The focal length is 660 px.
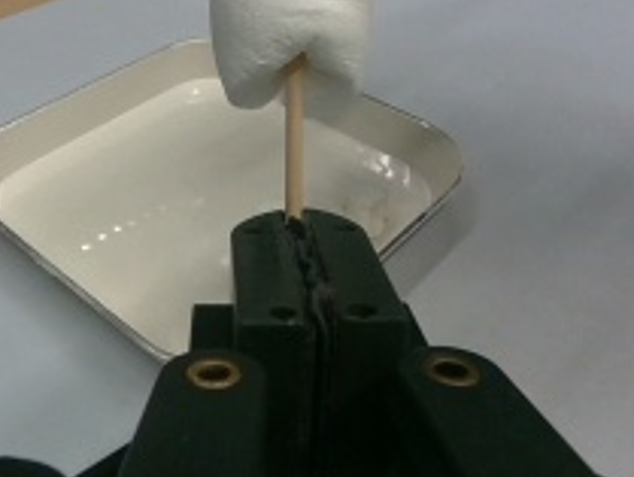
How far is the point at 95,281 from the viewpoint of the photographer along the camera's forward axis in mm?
219

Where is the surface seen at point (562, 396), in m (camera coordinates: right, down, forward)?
(0.073, 0.047, 0.208)

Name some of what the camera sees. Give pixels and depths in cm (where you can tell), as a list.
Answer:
- white tray (47, 138): 26.2 cm
- marshmallow (292, 7): 16.6 cm
- wooden skewer (292, 147)

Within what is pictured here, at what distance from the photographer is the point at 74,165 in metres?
0.262

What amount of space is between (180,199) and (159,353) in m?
0.086

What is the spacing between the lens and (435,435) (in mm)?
67

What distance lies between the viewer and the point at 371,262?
9.5cm

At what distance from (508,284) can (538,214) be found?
0.141 ft

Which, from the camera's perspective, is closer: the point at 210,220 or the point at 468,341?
the point at 468,341

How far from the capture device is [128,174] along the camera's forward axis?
0.856ft

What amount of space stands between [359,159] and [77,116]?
12.1cm

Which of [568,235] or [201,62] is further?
[201,62]

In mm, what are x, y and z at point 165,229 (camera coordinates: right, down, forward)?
(-57, -3, 240)

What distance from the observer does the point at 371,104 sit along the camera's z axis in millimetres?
279

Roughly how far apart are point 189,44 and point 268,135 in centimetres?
6.4

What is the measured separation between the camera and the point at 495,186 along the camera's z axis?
0.278 m

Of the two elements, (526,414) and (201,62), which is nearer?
(526,414)

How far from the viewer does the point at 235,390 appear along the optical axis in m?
0.070
